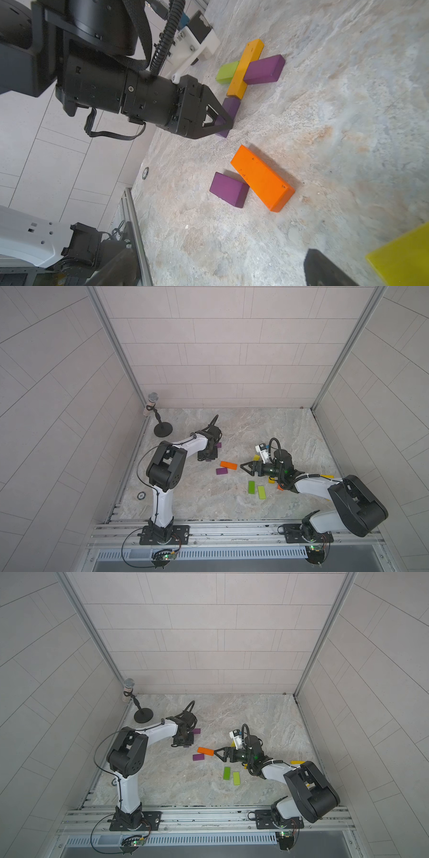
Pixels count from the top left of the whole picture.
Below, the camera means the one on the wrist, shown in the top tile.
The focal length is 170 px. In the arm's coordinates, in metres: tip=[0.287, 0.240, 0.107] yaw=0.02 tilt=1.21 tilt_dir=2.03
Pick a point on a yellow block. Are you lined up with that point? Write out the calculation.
Yellow block: pixel (422, 256)
Going straight down, the gripper lands at: (304, 263)
Error right in the image ≈ 0.074 m
Error up in the image ≈ 0.002 m
Image right, in the arm's axes = (cos(yaw), sin(yaw)) = (cos(0.02), sin(0.02)) = (1.000, 0.020)
Image up, in the arm's axes = (-sin(yaw), cos(yaw)) = (-0.020, 1.000)
Move = error right × image right + error up × image up = 0.074 × (1.000, 0.020) + 0.002 × (-0.020, 1.000) = (0.074, 0.003) m
Target = tip + move = (0.287, 0.240) + (0.074, 0.003) = (0.361, 0.243) m
Distance to move = √(0.074² + 0.003²) = 0.074 m
Lined up (within 0.02 m)? 0.074 ≥ 0.02, so no
